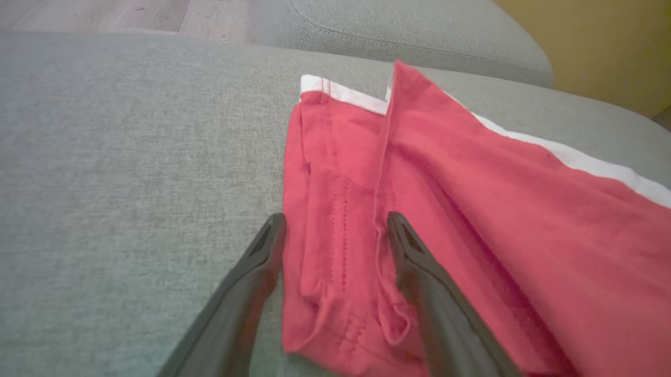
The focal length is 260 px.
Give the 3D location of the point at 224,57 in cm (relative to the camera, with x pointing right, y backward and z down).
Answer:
(-7.9, -17.8, -10.1)

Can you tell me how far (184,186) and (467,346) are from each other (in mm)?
112

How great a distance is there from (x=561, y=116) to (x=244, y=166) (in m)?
0.298

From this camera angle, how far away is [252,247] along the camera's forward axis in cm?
8.6

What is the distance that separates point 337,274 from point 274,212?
1.47 inches

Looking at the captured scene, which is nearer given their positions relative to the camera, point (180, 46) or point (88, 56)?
point (88, 56)

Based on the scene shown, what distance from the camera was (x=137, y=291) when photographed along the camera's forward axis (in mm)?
81

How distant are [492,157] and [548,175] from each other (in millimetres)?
29

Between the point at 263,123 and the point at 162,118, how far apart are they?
0.162 ft

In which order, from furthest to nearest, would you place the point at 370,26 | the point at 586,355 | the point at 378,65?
the point at 370,26
the point at 378,65
the point at 586,355

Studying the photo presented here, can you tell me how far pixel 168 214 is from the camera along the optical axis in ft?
0.320

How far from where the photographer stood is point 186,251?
3.60 inches

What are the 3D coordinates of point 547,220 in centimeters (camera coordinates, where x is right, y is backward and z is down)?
(10.0, -11.9, 1.0)

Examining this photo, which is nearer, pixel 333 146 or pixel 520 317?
pixel 520 317

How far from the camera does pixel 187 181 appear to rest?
0.353ft

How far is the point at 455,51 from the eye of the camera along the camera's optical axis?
395 mm

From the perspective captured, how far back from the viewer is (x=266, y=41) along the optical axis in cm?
40.8

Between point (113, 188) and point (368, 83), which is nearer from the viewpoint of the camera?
point (113, 188)

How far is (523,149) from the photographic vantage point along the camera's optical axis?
0.147 meters

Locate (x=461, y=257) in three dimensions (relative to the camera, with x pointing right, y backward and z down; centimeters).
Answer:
(5.2, -10.5, 2.4)

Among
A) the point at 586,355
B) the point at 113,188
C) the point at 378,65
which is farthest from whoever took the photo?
the point at 378,65

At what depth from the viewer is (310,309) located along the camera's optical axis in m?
0.086

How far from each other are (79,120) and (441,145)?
0.180m
